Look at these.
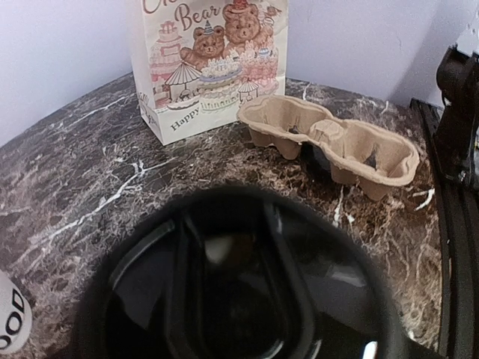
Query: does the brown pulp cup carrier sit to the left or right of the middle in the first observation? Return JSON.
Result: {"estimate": "right"}
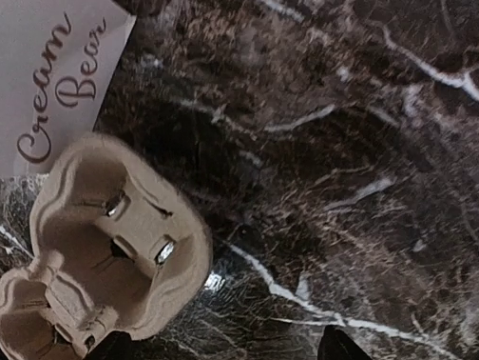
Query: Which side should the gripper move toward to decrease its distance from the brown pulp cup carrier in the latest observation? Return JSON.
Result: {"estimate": "left"}
